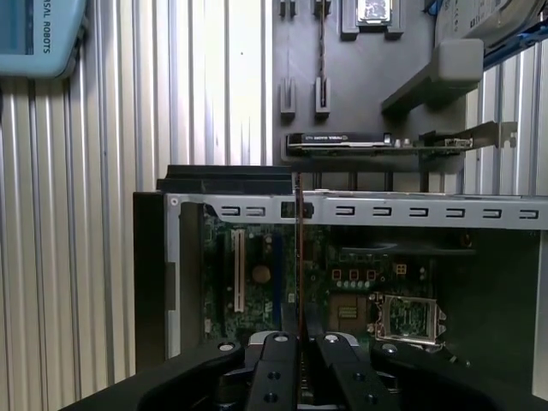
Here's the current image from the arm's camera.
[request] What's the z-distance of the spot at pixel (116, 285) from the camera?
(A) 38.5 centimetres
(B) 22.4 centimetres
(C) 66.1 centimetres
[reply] A
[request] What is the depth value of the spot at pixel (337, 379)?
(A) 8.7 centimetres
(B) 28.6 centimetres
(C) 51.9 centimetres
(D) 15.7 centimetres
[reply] A
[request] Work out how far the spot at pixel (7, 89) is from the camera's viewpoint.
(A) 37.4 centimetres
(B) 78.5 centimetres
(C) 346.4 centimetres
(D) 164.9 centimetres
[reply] A
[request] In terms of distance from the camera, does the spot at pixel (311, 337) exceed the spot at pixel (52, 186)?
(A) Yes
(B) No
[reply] B
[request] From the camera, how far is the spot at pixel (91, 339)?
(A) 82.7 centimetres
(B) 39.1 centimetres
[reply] B
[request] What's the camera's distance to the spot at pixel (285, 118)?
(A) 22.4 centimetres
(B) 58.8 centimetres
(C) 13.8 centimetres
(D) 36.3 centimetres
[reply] D
